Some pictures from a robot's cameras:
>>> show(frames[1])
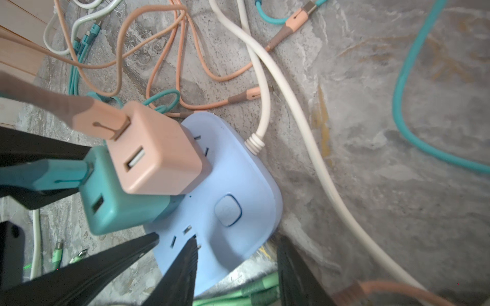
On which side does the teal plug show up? left
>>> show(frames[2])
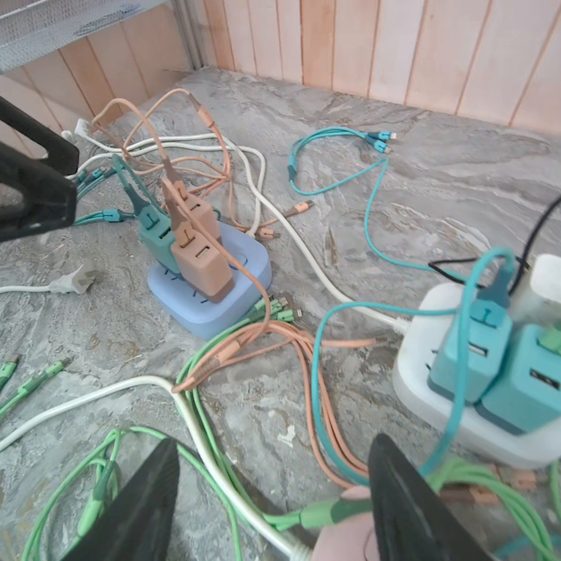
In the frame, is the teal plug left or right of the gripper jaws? right
